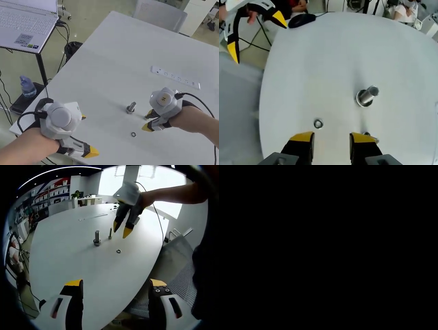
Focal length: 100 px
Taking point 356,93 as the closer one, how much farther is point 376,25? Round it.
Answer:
Around 10 centimetres.
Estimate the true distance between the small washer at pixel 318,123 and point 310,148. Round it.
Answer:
Around 11 centimetres.
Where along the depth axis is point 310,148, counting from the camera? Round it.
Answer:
Around 7 centimetres.
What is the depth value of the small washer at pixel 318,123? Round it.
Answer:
Around 18 centimetres.
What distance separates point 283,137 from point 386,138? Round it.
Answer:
Around 23 centimetres.
